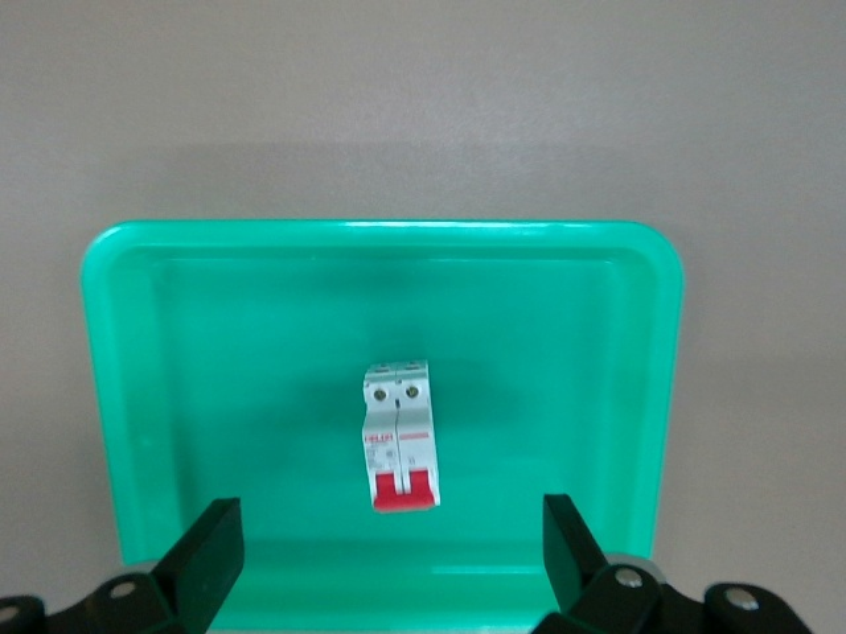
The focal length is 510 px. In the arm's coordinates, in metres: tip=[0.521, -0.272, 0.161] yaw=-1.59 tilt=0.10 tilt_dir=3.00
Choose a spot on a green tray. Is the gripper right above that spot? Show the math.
Green tray: at (235, 330)
Where the gripper would land: (407, 377)
Error right in the picture ≈ -0.107 m
Error up in the picture ≈ 0.019 m
Picture right, in the arm's axes = (cos(yaw), sin(yaw)) = (cos(-1.59), sin(-1.59)) = (-0.019, -1.000)
Picture up, in the arm's axes = (-sin(yaw), cos(yaw)) = (1.000, -0.019)
Move = error right × picture right + error up × picture up = -0.107 × (-0.019, -1.000) + 0.019 × (1.000, -0.019) = (0.021, 0.107) m
Goal = tip + move = (0.521, -0.272) + (0.021, 0.107) = (0.542, -0.165) m
Length of the move = √(0.021² + 0.107²) = 0.109 m
Lined up (within 0.02 m)? 0.109 ≥ 0.02, so no
